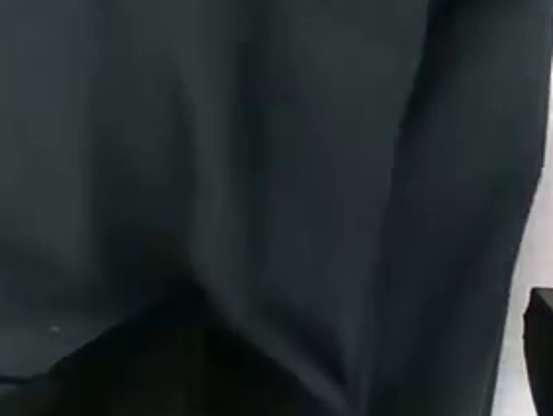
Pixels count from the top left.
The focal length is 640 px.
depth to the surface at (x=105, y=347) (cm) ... 8.0
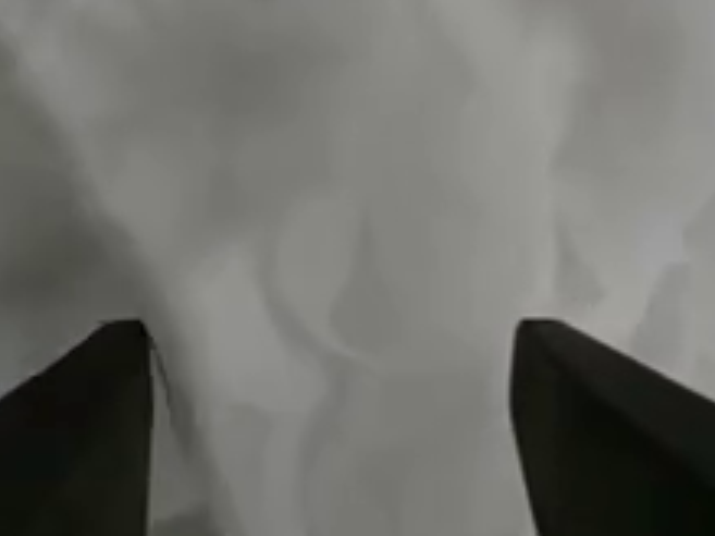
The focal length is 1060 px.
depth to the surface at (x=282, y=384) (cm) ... 13.2
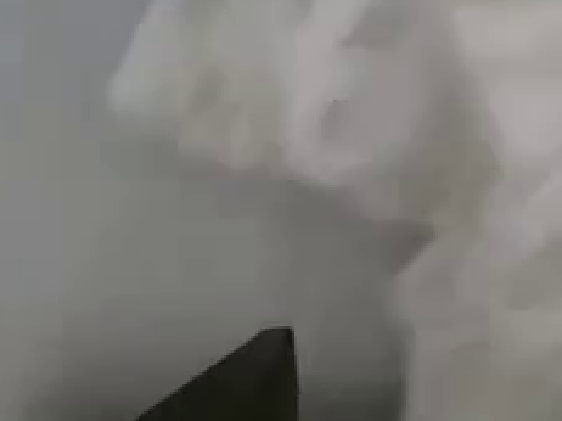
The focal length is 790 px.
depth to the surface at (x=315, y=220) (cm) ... 16.7
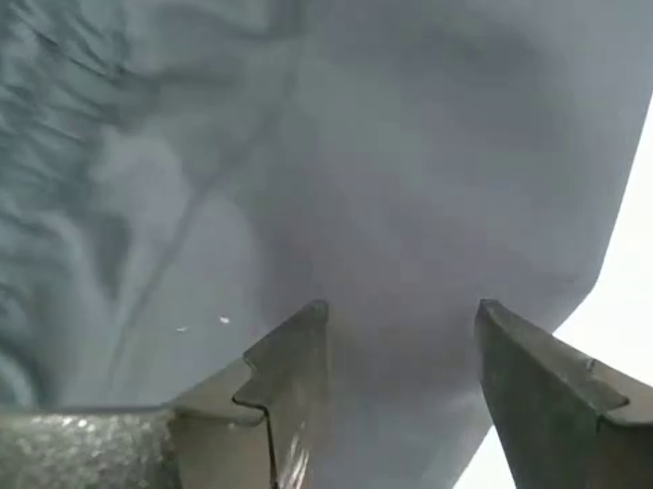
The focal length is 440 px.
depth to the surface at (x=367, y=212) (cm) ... 15.3
